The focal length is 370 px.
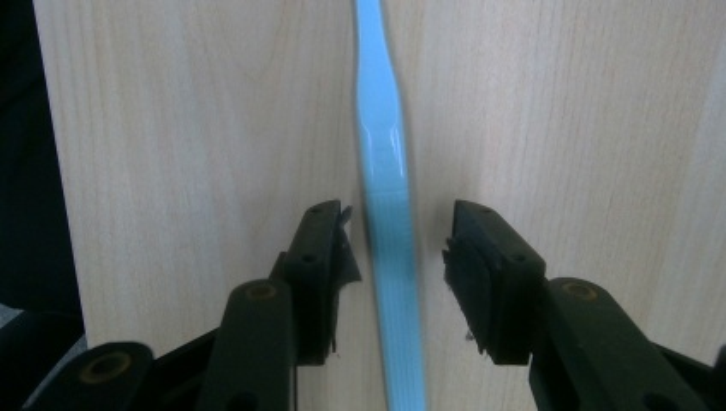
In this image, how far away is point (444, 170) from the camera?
116 mm

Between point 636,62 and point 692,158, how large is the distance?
1.39 inches

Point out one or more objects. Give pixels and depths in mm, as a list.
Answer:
- toothbrush (384,154): 112 mm

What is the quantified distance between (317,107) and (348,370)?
96 millimetres

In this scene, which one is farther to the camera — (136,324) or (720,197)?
(136,324)

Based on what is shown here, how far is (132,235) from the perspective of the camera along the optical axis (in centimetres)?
12.6

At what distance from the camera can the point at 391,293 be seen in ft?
0.409

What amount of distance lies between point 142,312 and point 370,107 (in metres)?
0.109

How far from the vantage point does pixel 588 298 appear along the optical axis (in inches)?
2.51

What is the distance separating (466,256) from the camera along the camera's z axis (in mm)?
84

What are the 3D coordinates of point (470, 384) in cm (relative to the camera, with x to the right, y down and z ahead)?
(4.0, 6.7, 13.8)

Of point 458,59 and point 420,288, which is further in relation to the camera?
point 420,288

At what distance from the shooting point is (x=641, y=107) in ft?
0.356

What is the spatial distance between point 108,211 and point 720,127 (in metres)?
0.192

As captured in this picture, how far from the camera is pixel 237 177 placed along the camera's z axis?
11.9cm

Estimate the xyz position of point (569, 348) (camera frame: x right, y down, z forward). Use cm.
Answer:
(3.1, 2.2, 5.6)

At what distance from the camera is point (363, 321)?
0.133 meters
